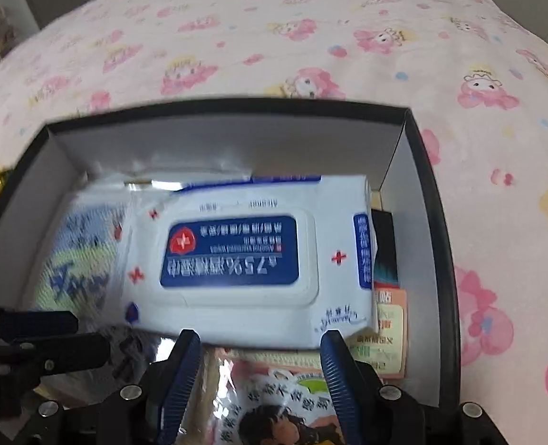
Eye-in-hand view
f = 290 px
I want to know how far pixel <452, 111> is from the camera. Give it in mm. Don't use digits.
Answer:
Two hundred sixty-three millimetres.
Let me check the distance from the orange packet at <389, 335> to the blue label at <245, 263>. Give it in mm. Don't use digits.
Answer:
Ninety-three millimetres.
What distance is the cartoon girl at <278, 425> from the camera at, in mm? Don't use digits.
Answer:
One hundred twenty-six millimetres.
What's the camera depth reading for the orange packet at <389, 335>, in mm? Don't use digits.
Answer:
One hundred fifty millimetres.
